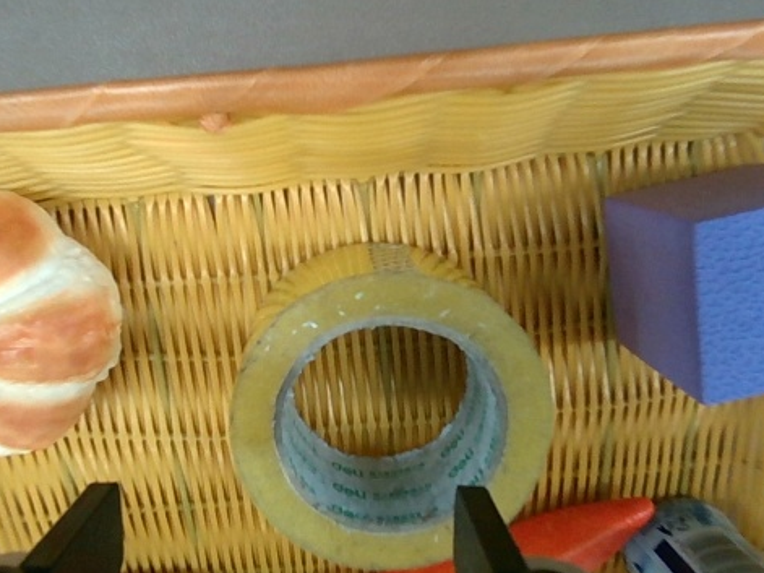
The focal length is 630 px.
from the fingertips, is the block @ 733,291 under 2.6 inches away
Yes or no? no
What translation, sideways and vertical only, points the jaws at the tape @ 258,422? (Unit: inches) Number only. Count left and down as positive. (0.5, -0.5)
By how much should the gripper move forward to bring its tips level with the tape @ 258,422? (Unit: inches) Number only. 1.9
